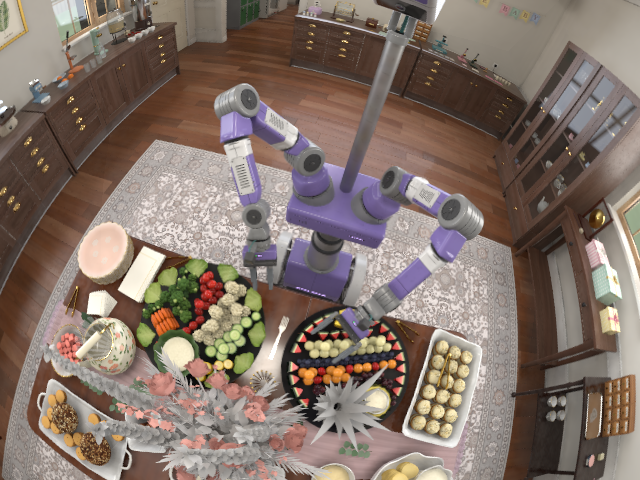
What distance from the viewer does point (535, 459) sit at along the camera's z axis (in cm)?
107.7

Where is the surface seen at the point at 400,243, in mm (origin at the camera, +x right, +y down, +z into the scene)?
(633, 28, 2133)

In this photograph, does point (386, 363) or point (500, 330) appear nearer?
point (386, 363)

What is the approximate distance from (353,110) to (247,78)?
1446mm

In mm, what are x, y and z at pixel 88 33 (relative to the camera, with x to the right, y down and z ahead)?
(-2527, -2254, 1674)

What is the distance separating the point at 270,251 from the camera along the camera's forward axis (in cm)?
75.6

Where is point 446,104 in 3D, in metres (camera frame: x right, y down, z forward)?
(1.743, -1.867, 3.263)

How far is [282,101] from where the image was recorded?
2.897 metres

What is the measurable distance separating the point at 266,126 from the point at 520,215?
268.6 centimetres

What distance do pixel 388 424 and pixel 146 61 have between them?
3.796 metres

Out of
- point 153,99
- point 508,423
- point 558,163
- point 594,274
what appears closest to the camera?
point 594,274

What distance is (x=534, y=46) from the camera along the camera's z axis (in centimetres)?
244.6

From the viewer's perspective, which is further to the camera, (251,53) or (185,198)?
(251,53)

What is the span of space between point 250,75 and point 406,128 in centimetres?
211.7

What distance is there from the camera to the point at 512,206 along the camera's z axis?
2.470 m

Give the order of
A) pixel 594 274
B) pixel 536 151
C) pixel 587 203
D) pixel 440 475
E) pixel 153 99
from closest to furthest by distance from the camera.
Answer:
pixel 440 475, pixel 594 274, pixel 587 203, pixel 536 151, pixel 153 99

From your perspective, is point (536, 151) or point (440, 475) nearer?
point (440, 475)

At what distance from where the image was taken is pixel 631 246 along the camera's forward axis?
3.948 ft

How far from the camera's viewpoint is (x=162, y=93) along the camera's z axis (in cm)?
276.0

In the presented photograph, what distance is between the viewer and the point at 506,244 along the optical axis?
7.726 feet

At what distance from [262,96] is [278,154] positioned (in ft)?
3.456

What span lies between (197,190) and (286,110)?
139.3cm

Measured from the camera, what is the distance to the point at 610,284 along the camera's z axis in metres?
1.135
